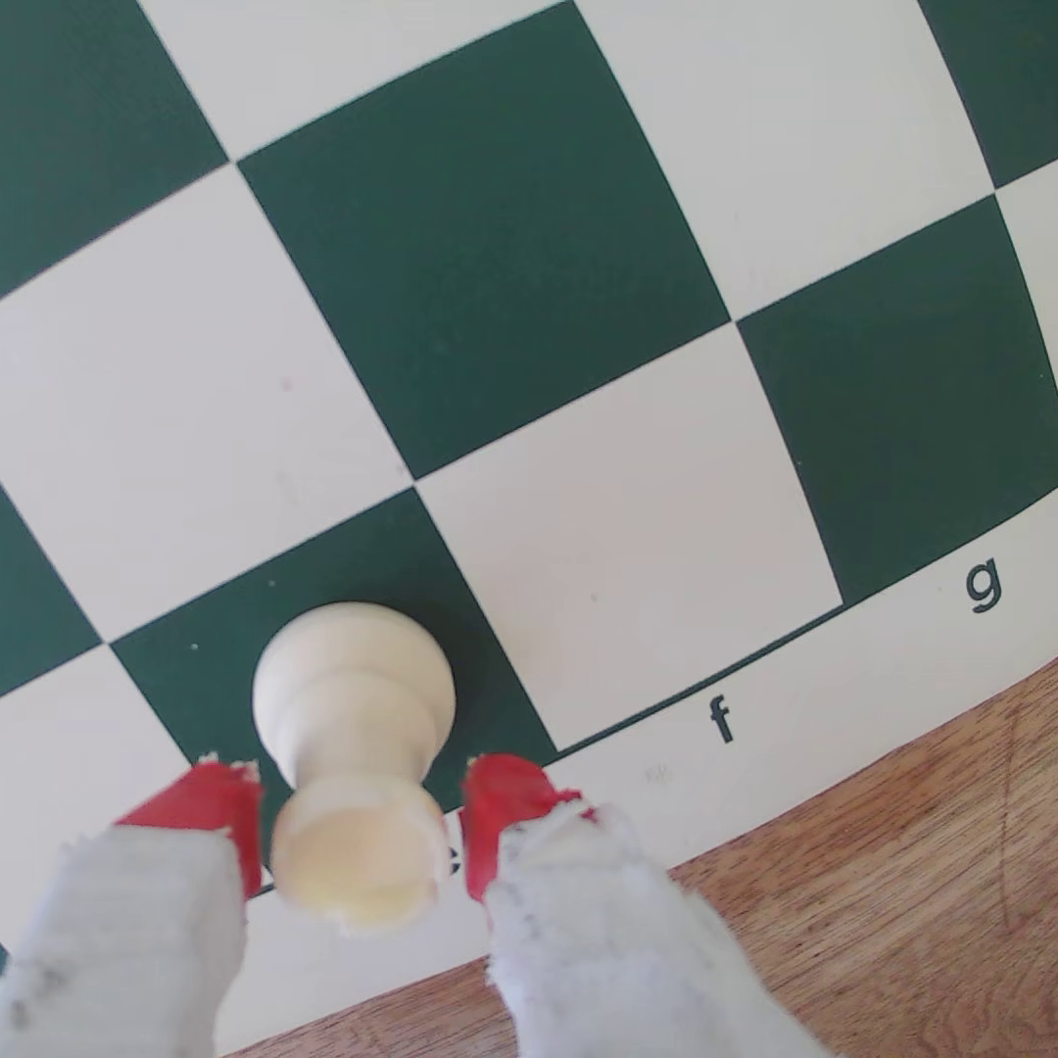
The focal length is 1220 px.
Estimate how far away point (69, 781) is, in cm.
13.1
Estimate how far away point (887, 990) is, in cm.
15.1
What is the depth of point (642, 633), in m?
0.126
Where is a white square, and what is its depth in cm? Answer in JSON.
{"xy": [621, 601], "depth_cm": 12.4}
